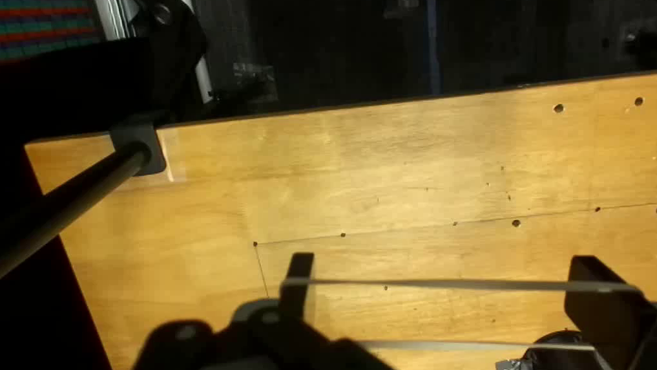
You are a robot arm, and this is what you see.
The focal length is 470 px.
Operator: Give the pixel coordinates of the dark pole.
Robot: column 86, row 190
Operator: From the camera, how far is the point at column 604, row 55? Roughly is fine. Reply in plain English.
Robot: Roughly 1.39 metres.
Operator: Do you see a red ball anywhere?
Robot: Nope
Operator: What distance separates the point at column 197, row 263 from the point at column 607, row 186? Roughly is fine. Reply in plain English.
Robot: Around 0.48 metres.
